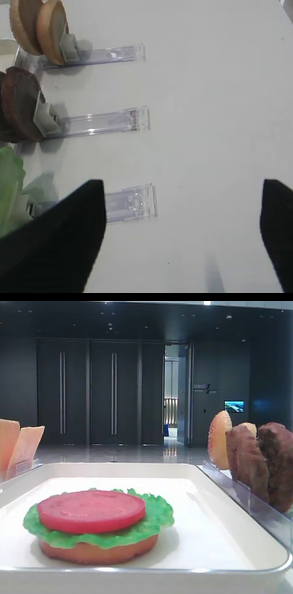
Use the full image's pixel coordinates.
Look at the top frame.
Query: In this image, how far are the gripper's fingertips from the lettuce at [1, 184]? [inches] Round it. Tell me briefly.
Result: About 10 in.
